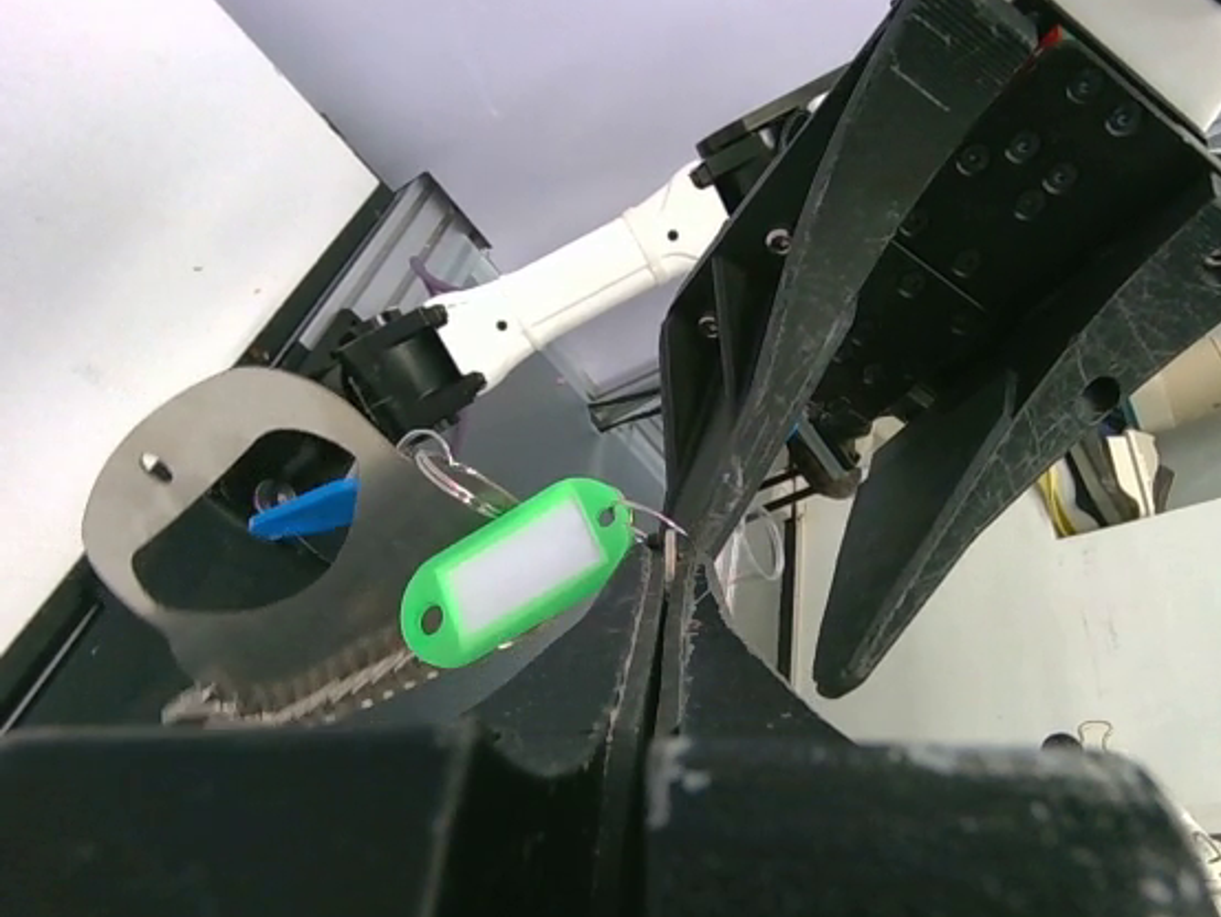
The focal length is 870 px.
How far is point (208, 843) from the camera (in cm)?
3.2
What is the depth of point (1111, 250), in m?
0.17
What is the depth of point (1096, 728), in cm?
220.0
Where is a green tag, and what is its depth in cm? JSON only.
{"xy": [532, 565], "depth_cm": 15.2}
